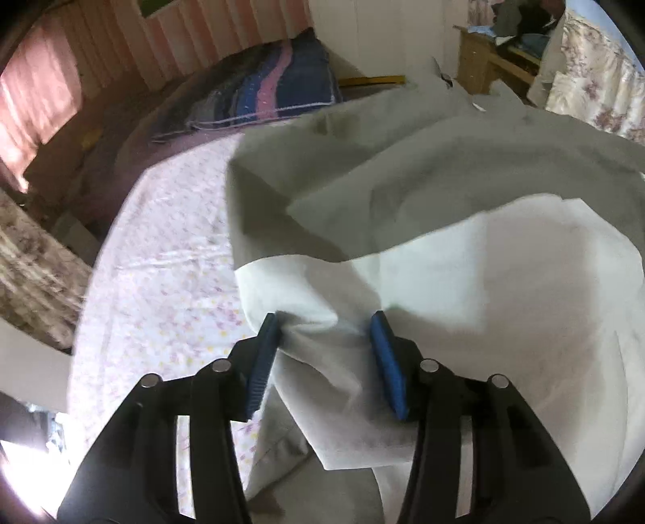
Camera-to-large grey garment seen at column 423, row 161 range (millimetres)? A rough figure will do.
139 millimeters

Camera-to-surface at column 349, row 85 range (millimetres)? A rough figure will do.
1925 millimeters

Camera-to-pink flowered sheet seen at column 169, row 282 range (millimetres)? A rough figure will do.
174 millimeters

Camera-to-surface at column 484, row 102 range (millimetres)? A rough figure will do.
206 millimeters

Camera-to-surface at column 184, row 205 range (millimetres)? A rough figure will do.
222 millimeters

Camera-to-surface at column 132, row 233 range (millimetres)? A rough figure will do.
223 millimeters

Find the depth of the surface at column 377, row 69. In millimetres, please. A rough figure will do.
1786 millimeters

